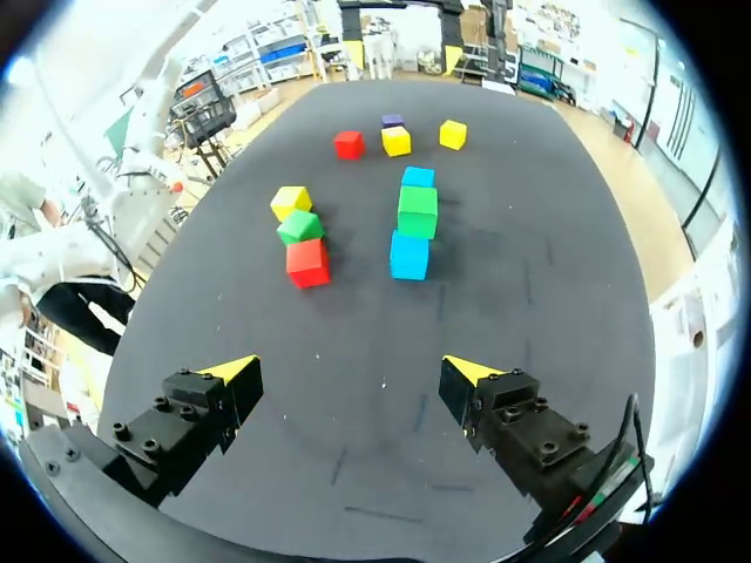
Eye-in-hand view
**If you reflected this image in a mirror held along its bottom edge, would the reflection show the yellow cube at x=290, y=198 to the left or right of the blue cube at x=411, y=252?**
left

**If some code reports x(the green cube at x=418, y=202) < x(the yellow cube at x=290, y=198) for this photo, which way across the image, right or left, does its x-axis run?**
left

